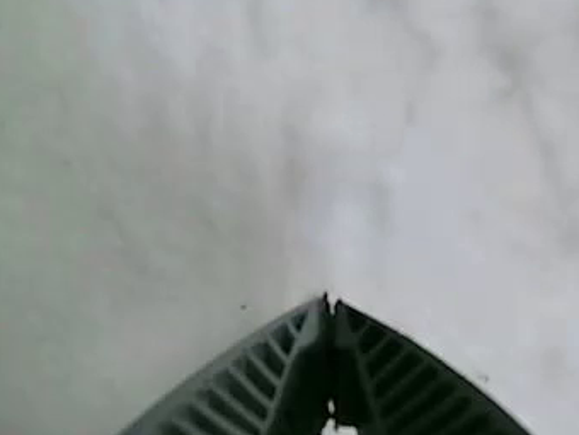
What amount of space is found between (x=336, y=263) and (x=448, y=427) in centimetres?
5.3

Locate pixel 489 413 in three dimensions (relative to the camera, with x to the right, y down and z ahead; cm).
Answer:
(2.5, 2.5, 9.7)

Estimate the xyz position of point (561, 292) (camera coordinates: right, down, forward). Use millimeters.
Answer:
(49, 14, 136)

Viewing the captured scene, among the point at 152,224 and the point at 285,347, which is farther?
the point at 152,224

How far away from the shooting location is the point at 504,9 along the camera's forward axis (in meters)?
0.129

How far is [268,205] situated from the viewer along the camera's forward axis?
14.6 cm

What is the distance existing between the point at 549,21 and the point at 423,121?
28 millimetres

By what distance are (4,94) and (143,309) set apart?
0.161 feet

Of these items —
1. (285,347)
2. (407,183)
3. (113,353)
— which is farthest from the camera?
(113,353)

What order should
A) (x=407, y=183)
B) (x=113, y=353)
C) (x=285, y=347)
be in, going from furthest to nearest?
1. (x=113, y=353)
2. (x=407, y=183)
3. (x=285, y=347)

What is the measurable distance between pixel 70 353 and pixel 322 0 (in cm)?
8.6

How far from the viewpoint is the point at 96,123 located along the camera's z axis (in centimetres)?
15.1

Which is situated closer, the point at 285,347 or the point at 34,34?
the point at 285,347

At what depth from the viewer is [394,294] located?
14.4 centimetres

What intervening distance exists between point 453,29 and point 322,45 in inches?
0.93

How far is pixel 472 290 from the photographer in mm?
140

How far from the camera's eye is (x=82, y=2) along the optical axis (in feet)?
0.482

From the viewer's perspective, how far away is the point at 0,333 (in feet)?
0.541

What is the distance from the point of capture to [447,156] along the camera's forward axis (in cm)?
13.6

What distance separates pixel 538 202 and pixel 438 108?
2.5 centimetres

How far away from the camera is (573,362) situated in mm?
139

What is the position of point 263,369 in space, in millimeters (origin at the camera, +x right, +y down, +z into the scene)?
(-4, 21, 109)
